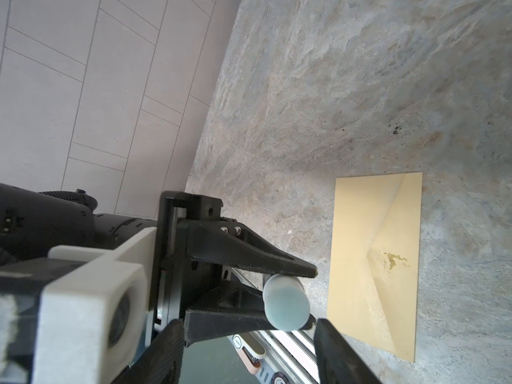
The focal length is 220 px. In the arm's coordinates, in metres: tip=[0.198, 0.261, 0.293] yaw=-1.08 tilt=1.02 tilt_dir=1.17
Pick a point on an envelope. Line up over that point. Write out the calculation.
Envelope: pixel (376, 212)
Where the gripper would land: (393, 290)
Gap right in the image ≈ -0.004 m
Gap up in the image ≈ 0.097 m
Image right, in the arm's axes = (cos(yaw), sin(yaw)) = (cos(-1.08), sin(-1.08)) = (0.471, -0.882)
Image up, in the arm's axes = (-sin(yaw), cos(yaw)) = (0.882, 0.471)
Move = gap right × image right + gap up × image up = -0.004 × (0.471, -0.882) + 0.097 × (0.882, 0.471) = (0.084, 0.049) m
Target = tip + move = (0.198, 0.261) + (0.084, 0.049) = (0.282, 0.310) m
Length of the move = √(0.084² + 0.049²) = 0.097 m
Lined up already (within 0.02 m)? 0.097 ≥ 0.02, so no
